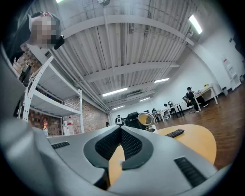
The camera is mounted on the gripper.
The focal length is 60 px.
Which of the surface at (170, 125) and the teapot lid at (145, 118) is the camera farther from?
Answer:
The surface at (170, 125).
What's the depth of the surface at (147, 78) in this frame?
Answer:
3.25 meters.
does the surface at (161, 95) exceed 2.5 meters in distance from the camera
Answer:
Yes.
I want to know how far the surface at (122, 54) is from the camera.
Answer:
1.63 meters.
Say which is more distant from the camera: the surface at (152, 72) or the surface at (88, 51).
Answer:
The surface at (152, 72).
